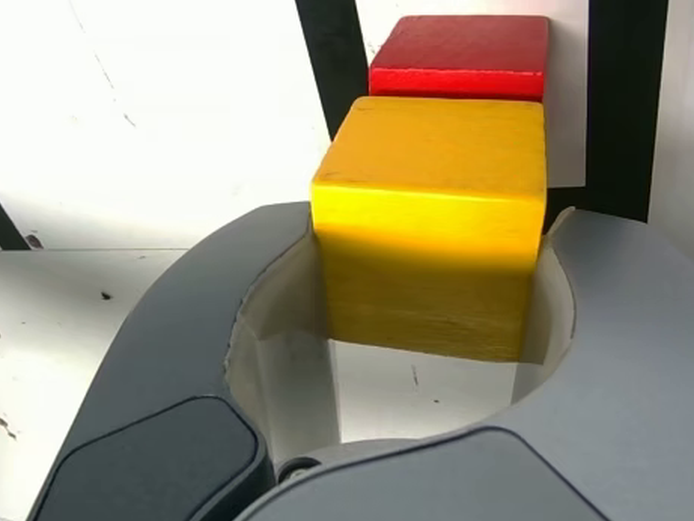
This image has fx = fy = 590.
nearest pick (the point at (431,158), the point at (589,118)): The point at (431,158).
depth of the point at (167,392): 7.6 cm.
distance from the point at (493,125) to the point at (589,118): 7.2 cm.
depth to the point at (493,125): 11.5 cm.
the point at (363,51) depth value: 17.7 cm.
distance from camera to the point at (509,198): 9.5 cm.
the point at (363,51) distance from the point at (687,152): 9.8 cm.
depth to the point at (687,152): 17.1 cm.
